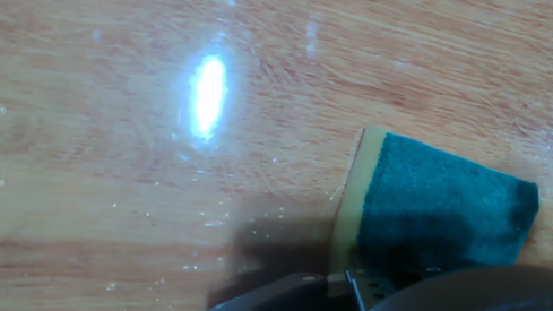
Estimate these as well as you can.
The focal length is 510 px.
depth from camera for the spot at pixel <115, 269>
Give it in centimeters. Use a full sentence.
The estimated depth of the spot at pixel <115, 269> from the camera is 21.9 cm.
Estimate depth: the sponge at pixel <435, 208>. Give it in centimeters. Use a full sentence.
Relative to the camera, the sponge at pixel <435, 208> sits at a depth of 21.6 cm.
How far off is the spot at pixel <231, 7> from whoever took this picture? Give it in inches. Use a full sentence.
The camera sees the spot at pixel <231, 7> at a depth of 8.8 in.
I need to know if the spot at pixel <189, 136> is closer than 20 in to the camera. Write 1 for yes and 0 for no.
1
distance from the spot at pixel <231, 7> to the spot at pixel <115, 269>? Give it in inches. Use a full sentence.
Measured point to point, the spot at pixel <231, 7> and the spot at pixel <115, 269> are 4.8 in apart.
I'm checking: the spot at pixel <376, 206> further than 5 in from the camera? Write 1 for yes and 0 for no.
1
